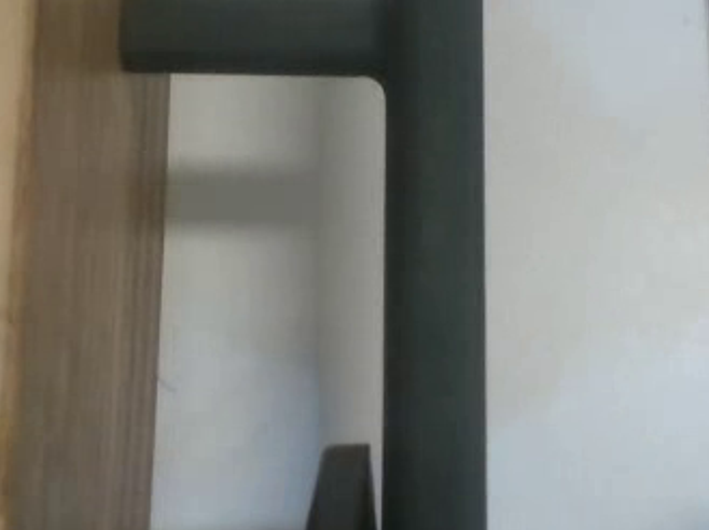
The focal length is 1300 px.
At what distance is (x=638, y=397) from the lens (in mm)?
259

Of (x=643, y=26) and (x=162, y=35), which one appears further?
(x=643, y=26)

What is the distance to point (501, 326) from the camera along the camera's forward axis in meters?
0.262

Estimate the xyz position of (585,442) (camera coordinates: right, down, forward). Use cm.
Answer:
(4.6, 3.5, 25.7)

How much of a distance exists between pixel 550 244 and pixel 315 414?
0.193 feet

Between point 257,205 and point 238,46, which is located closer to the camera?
point 238,46

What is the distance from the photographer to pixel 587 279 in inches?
10.37

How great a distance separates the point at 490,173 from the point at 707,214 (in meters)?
0.046

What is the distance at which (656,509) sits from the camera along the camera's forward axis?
0.254 meters

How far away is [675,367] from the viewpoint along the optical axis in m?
0.260

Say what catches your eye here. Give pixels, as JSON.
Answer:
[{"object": "black handle bar", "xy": [436, 257]}]

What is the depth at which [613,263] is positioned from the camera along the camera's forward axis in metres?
0.264

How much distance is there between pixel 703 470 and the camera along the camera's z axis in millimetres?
256

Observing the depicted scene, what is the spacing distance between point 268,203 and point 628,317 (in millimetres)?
77

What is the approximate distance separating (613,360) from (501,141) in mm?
51

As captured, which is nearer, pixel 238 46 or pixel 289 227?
pixel 238 46

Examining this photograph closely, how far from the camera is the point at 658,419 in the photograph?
0.258m

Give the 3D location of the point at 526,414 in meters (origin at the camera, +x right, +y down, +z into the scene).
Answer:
(0.034, 0.030, 0.258)
